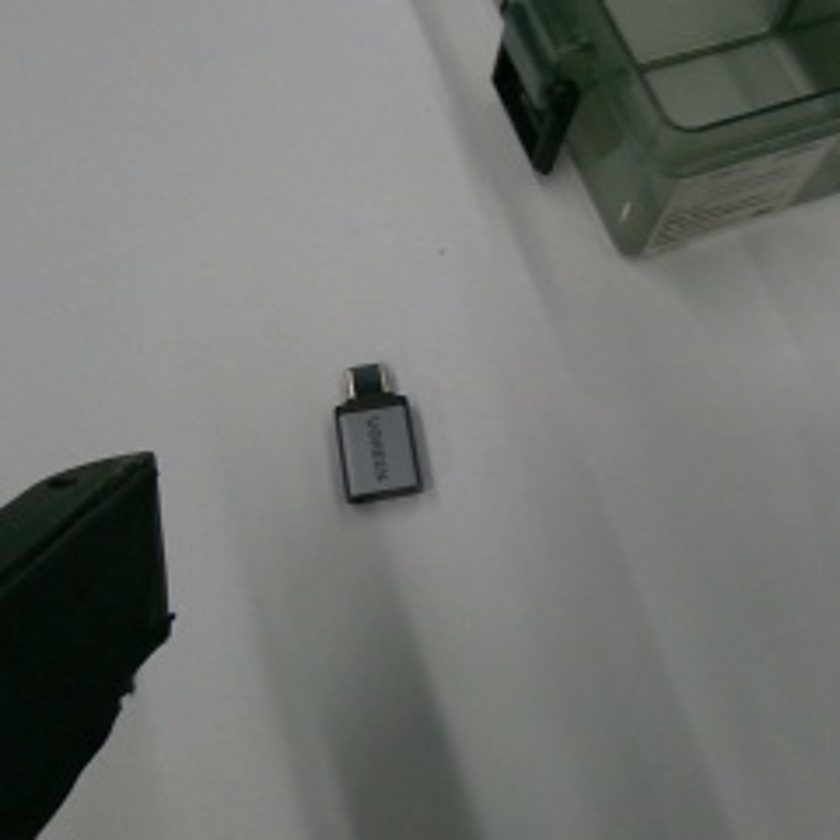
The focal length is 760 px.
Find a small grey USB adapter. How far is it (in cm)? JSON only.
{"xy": [372, 418], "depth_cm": 14.4}
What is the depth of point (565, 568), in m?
0.14
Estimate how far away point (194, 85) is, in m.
0.17
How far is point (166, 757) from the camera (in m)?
0.13
